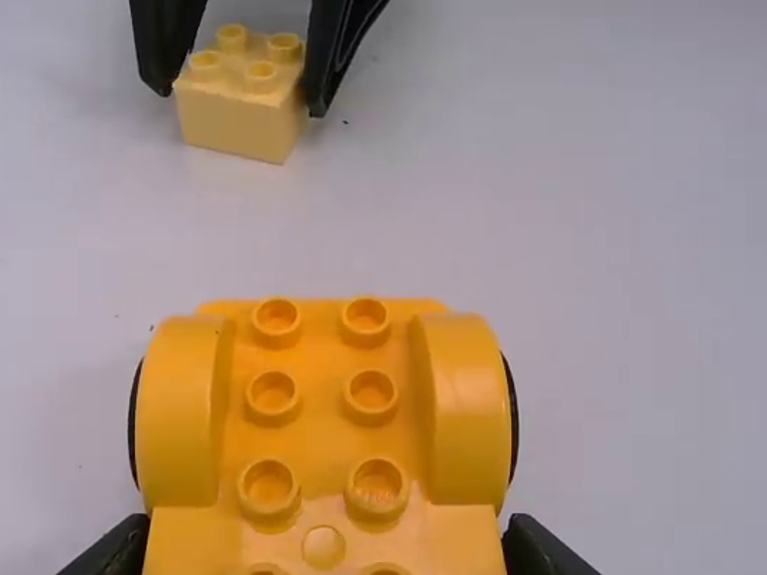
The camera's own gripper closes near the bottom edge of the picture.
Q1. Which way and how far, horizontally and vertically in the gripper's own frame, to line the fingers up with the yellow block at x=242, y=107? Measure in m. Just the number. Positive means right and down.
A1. -0.022, -0.064

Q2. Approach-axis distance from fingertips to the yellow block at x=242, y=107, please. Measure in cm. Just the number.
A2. 9.5

